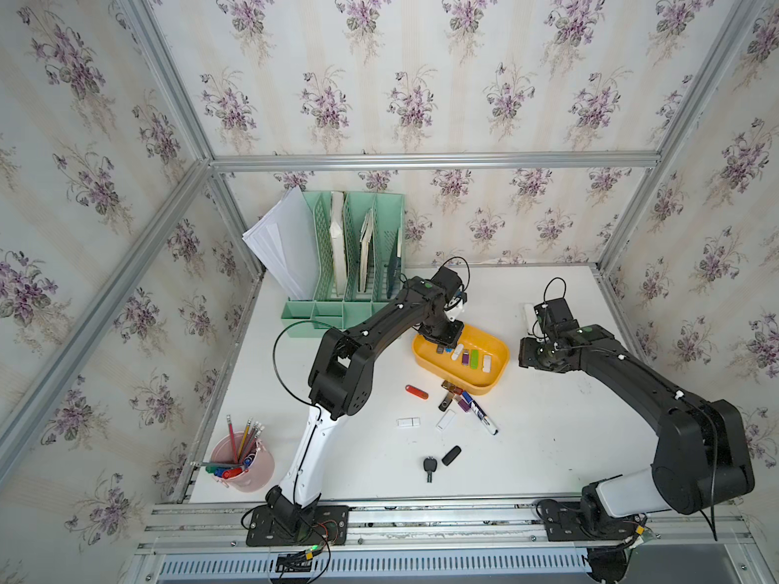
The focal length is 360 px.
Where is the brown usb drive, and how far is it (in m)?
(449, 386), 0.945 m
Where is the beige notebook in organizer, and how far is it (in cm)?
(366, 230), 102.7 cm
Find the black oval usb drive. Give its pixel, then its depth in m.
(451, 454), 0.841 m
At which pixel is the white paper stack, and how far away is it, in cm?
(283, 238), 96.5 cm
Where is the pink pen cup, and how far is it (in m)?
(245, 464), 0.715 m
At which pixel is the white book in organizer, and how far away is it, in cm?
(340, 269), 104.4 cm
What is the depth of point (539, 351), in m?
0.783
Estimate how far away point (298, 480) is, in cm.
62.9
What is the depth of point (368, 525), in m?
0.758
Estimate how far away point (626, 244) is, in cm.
117.1
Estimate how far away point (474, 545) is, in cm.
72.7
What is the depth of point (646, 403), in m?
0.498
